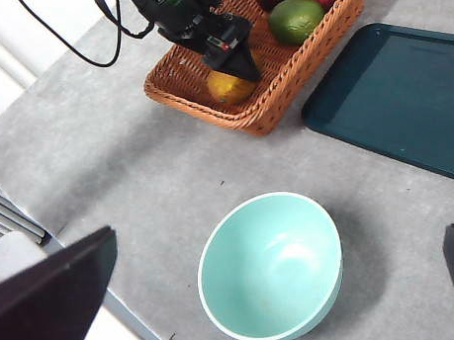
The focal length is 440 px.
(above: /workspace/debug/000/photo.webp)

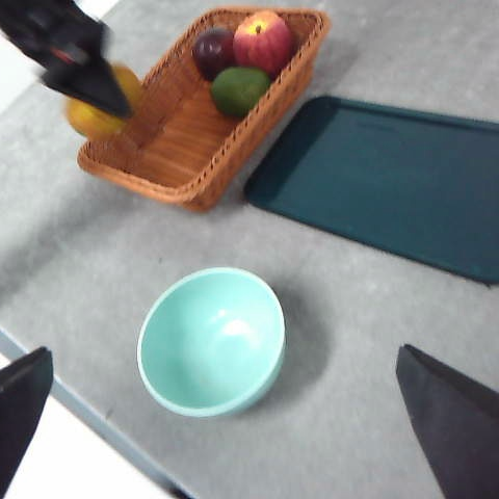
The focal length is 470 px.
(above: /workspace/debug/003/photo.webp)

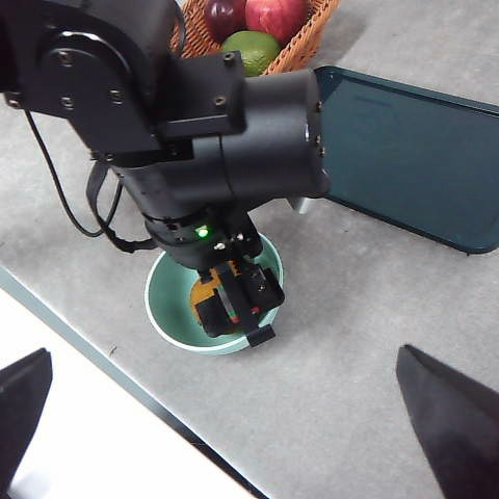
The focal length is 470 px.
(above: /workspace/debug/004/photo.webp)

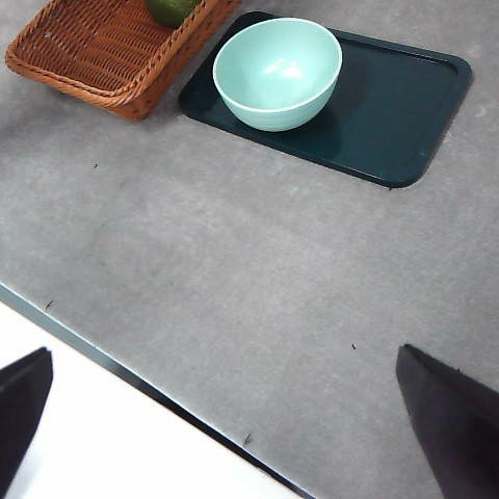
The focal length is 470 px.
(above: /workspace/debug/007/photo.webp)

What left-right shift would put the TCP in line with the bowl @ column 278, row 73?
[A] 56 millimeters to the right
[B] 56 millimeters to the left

A

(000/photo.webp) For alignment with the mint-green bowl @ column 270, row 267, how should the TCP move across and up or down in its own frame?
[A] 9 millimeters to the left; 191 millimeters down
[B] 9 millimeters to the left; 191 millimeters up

A

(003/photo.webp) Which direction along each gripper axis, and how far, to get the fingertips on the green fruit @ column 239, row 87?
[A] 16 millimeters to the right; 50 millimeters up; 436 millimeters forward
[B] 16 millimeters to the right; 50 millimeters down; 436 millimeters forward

A

